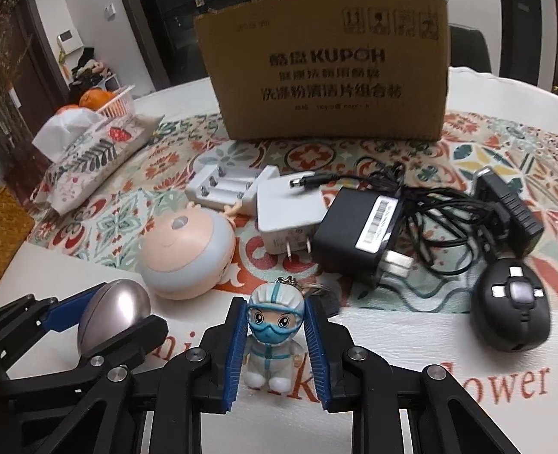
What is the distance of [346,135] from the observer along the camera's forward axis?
24.7 cm

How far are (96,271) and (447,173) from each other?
327 millimetres

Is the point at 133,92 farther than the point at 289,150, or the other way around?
the point at 133,92

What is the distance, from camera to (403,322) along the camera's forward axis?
125mm

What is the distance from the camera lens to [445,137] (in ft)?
0.77

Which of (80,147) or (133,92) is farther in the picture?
(133,92)

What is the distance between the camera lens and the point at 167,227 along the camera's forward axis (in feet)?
0.54

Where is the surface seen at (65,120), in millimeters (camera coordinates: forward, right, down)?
(268, -309, -159)

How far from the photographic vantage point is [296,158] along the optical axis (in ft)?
0.81

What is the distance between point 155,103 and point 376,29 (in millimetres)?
575

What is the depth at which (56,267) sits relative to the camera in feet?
0.71

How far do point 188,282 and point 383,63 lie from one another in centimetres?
22.4

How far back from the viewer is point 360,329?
0.422ft

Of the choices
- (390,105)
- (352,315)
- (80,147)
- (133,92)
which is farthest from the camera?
(133,92)

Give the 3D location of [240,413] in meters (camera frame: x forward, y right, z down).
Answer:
(0.109, -0.019, 0.094)

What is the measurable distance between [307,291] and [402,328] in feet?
0.19

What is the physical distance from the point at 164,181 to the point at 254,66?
6.05 inches

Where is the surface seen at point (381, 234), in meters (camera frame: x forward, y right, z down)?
(0.131, 0.053, 0.004)

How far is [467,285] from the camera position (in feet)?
0.42

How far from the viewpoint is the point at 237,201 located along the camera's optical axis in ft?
0.67

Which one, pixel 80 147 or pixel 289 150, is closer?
pixel 289 150

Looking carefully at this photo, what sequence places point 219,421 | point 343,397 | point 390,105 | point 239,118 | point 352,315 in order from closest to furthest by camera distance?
point 343,397 → point 219,421 → point 352,315 → point 390,105 → point 239,118

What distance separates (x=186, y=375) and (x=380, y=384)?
55 mm
